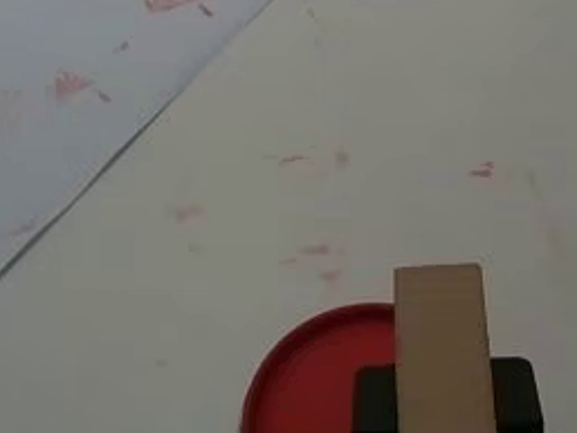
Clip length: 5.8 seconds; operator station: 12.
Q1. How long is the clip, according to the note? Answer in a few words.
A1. 5.8 seconds

Q2. Pixel (517,66) or pixel (504,413): which one is farther away from the camera?
A2. Pixel (517,66)

Q3. For the small light-brown wooden stamp at (443,398) and pixel (248,173), which is farther from the camera?
A3. Pixel (248,173)

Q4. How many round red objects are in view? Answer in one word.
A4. One

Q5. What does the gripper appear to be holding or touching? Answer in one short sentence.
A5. It appears to be holding a light-brown wooden block.

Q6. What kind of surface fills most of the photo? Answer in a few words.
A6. A smudged, off-white flat surface

